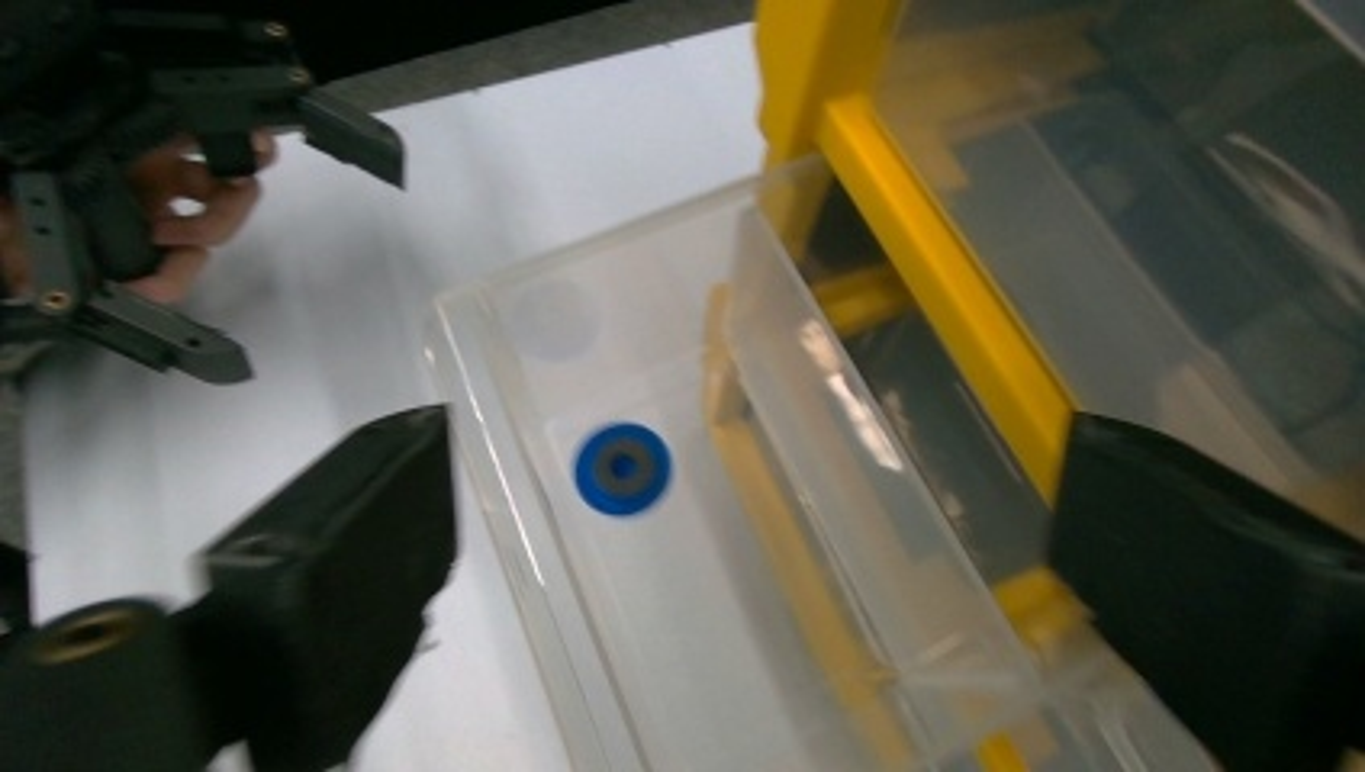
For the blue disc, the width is 2.8 cm.
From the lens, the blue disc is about 20.4 cm away.
